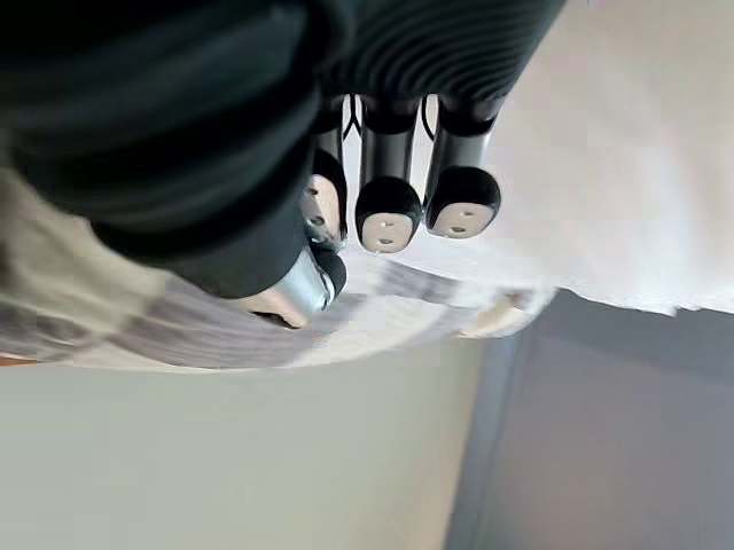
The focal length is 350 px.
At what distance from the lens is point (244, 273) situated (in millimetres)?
75

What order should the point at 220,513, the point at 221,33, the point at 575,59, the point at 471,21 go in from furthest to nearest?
the point at 220,513 > the point at 575,59 > the point at 471,21 > the point at 221,33

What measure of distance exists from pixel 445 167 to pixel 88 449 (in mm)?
668

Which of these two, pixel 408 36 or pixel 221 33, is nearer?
pixel 221 33

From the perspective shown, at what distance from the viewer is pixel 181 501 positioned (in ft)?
2.150

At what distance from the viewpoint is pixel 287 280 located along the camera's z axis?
0.300 feet

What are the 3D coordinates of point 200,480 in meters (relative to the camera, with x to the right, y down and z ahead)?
(-0.309, 0.378, 0.679)

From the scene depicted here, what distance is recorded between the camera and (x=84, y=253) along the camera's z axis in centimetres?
16.0

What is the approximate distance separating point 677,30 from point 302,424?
0.888 metres

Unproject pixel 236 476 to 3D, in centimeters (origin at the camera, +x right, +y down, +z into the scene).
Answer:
(-25.9, 40.3, 74.2)

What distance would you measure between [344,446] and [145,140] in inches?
40.74

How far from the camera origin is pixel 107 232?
6.0cm

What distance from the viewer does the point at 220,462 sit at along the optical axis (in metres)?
0.711

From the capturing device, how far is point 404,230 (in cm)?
12.8

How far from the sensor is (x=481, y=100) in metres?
0.092

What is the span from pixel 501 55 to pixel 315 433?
36.78 inches

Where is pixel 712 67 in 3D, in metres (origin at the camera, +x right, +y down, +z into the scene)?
(0.198, -0.124, 0.186)

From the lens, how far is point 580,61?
0.610ft

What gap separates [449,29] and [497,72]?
0.020 meters

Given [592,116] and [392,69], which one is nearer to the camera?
[392,69]

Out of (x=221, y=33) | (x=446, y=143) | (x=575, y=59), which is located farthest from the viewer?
(x=575, y=59)

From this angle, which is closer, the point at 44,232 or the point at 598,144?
the point at 44,232

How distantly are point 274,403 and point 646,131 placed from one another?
78.1 cm
